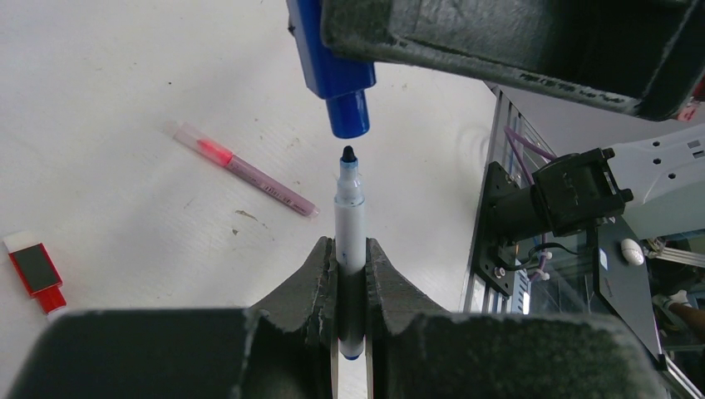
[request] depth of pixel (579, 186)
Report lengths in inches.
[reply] ~15.2 inches
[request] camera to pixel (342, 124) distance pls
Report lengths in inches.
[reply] ~3.3 inches
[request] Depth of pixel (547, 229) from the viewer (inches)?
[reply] ~17.1 inches
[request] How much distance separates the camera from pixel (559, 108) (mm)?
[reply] ~650 millimetres
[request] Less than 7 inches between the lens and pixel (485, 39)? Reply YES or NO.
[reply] YES
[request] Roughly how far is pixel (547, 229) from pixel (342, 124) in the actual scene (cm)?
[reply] ~42.5 centimetres
